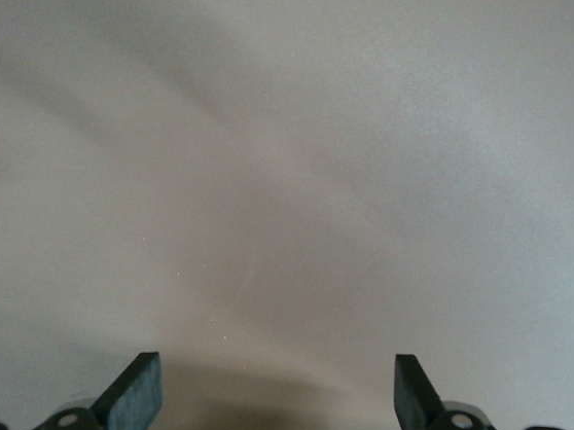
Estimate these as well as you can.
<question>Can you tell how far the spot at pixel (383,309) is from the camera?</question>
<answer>About 37.4 centimeters</answer>
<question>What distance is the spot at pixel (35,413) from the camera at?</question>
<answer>About 42.6 centimeters</answer>
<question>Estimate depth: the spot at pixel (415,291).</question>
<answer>About 36.5 centimeters</answer>
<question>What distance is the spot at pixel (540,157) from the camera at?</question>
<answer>About 30.2 centimeters</answer>
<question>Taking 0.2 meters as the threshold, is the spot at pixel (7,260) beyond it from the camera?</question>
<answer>Yes</answer>
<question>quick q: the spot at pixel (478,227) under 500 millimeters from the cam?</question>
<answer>Yes</answer>
